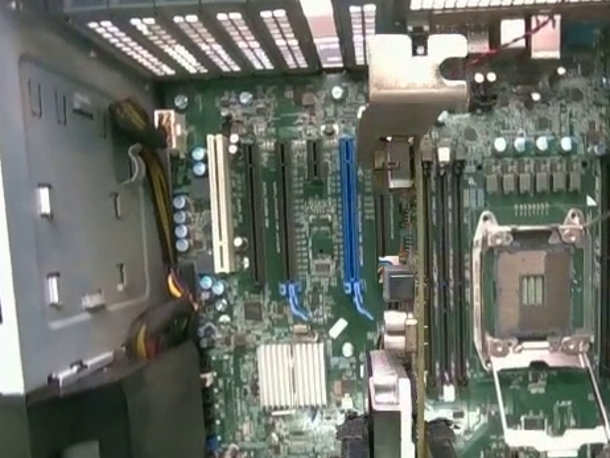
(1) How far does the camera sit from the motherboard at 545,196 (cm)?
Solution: About 33.2 cm from the camera.
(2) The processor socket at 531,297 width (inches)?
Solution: My estimate is 3.0 in.
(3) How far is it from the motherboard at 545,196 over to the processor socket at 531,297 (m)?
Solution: 0.066 m or so.
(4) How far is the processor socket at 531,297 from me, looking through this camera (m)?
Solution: It's 0.338 m away.
